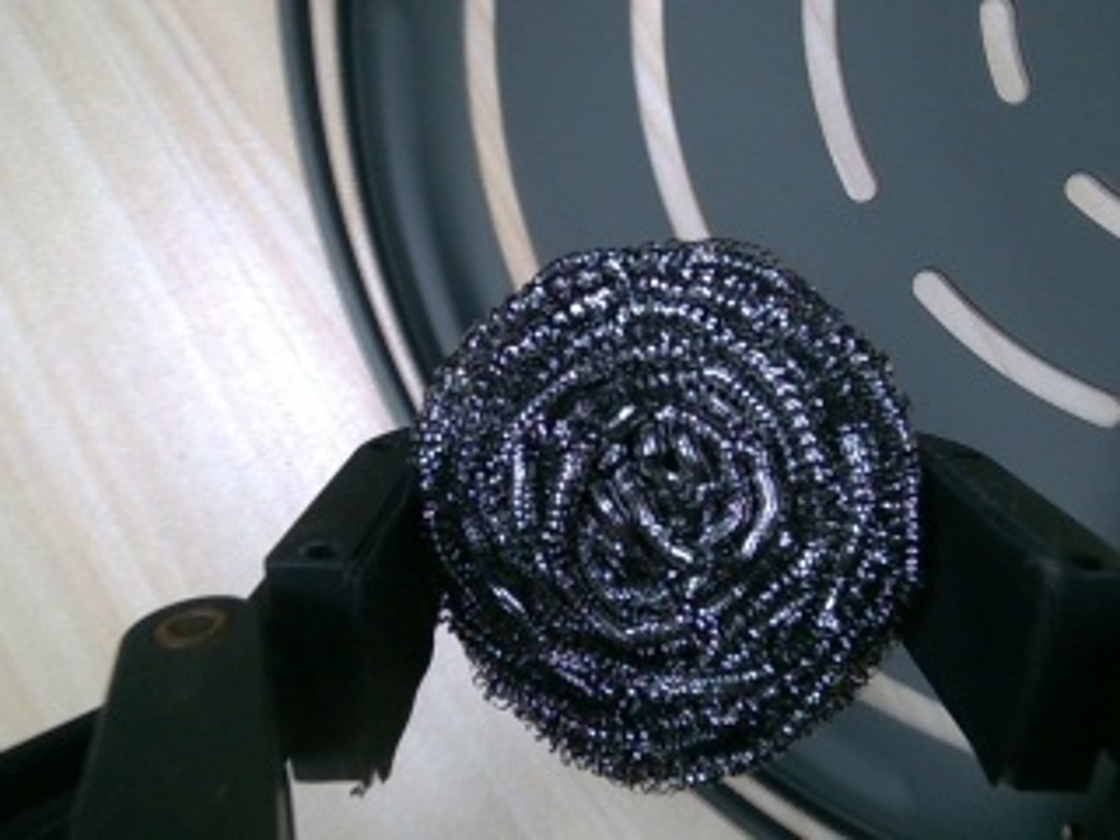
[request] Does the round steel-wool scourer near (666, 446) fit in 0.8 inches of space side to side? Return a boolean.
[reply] false
